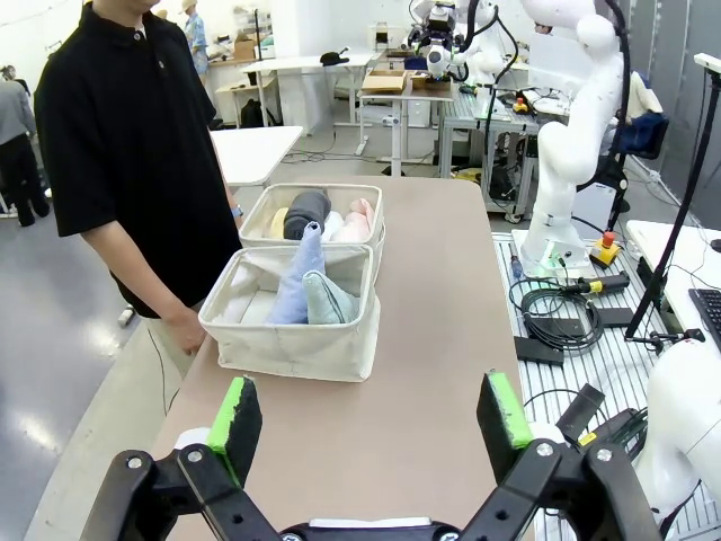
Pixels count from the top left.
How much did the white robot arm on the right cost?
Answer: I can't tell what the robot arm cost from a photo.
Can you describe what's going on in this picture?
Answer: A person in a black shirt stands beside a long table holding two cream-coloured bins with rolled or folded cloths in them. A gripper with bright green pads reaches in from the bottom of the view. White robot arms, cables and other work tables fill the rest of the bright, lab-like room.
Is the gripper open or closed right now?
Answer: The gripper is open, with its two fingers spread well apart.
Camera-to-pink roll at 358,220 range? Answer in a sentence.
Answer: It's about 911 millimeters away.
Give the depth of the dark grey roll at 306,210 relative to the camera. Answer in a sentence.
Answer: I'd say 819 millimeters.
